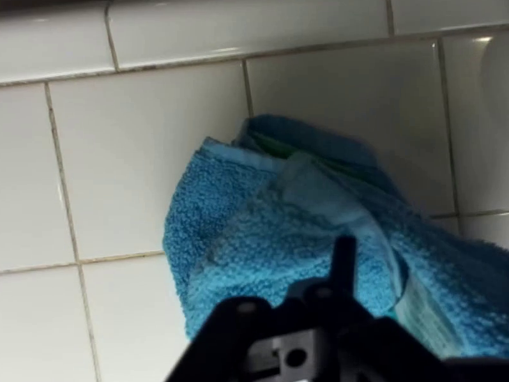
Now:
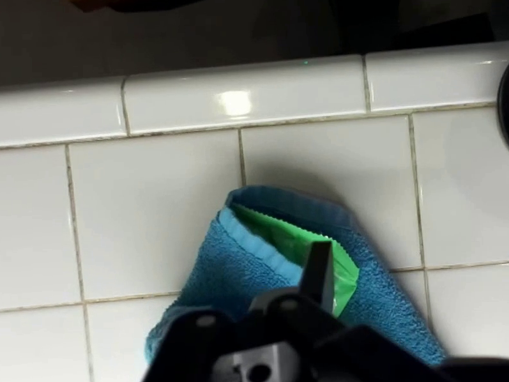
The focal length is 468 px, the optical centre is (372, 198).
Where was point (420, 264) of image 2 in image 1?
[453, 209]
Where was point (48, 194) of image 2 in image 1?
[28, 141]
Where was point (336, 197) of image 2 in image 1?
[358, 136]
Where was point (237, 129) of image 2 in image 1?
[242, 60]
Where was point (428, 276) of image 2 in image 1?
[463, 222]
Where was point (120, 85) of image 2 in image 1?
[103, 11]
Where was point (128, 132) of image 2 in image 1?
[116, 66]
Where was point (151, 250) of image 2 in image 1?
[151, 202]
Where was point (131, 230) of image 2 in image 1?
[127, 180]
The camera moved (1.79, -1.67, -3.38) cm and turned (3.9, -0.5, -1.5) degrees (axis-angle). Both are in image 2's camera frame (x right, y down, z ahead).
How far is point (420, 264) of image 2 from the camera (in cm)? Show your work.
Match in image 1: (453, 209)
Lens distortion: small
Without the rotation = (453, 209) rotated by (-3.9, 0.5, 1.5) degrees = (457, 243)
Shift in x = 457 - 420 = 37 px
Pixels from centre = 457 - 372 = 85 px
Depth = (focal length * move right - pixels from centre * move ahead) / shift = (468 * 1.79 - 85 * (-3.38)) / 37 = (837.72 - (-287.3)) / 37 = 1125.02 / 37 = 30.4 cm
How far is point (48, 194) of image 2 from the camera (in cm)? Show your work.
Match in image 1: (28, 141)
Lens distortion: small
Without the rotation = (28, 141) rotated by (-3.9, 0.5, 1.5) degrees = (38, 165)
Shift in y = 165 - 194 = -29 px
Pixels from centre = 165 - 198 = -33 px
Depth = (focal length * move down - pixels from centre * move ahead) / shift = (468 * (-1.67) - (-33) * (-3.38)) / (-29) = (-781.56 - 111.54) / (-29) = -893.1 / (-29) = 30.8 cm
